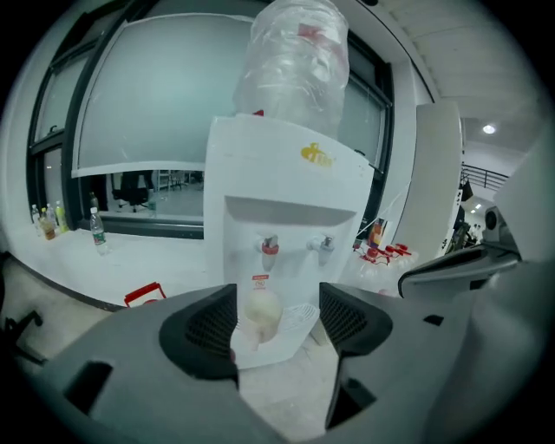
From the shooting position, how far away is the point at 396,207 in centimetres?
92.1

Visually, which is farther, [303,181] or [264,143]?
[303,181]

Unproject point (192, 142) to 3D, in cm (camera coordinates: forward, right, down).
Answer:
(57.5, -46.5, -43.5)

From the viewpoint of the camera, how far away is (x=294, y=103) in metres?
0.18

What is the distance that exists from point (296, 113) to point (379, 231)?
110.6 centimetres

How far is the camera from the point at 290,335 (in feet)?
0.88

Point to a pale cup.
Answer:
[262,311]

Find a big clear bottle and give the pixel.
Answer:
(295, 53)

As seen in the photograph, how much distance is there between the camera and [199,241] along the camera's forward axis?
0.69 meters

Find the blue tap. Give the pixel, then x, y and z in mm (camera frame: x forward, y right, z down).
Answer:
(325, 247), at (217, 83, 44)

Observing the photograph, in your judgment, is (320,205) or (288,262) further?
(288,262)

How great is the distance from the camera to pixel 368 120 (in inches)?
34.34

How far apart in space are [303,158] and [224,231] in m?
0.14

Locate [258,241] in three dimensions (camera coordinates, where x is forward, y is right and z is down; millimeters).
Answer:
(221, -32, 33)

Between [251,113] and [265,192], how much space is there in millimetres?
176

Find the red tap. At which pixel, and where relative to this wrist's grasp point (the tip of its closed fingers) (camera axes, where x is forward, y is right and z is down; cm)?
(268,249), offset (6.9, -2.1, -1.6)

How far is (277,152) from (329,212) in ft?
0.50

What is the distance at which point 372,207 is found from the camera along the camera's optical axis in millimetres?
1156

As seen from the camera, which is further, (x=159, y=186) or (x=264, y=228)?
(x=159, y=186)

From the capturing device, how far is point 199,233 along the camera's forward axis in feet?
2.32

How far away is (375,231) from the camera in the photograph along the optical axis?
0.95 m
